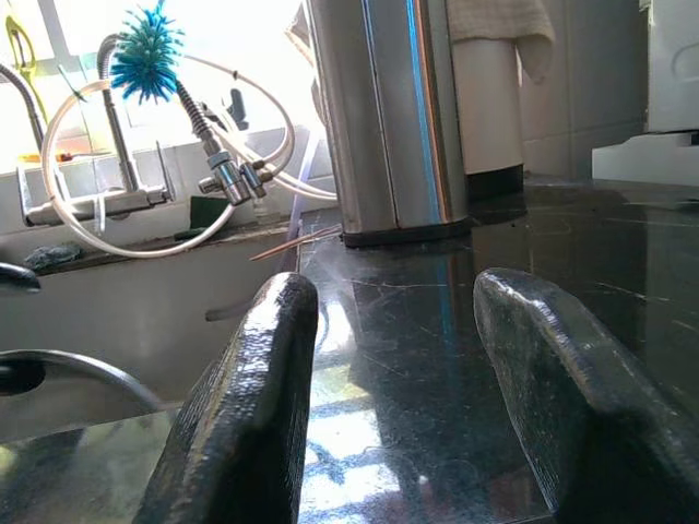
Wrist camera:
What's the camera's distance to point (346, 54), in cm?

35.4 centimetres

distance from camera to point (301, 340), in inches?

3.0 inches

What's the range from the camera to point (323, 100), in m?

0.382 metres

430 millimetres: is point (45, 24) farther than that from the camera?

Yes

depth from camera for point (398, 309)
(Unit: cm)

24.3 centimetres

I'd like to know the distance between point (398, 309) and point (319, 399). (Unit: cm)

8.7 centimetres

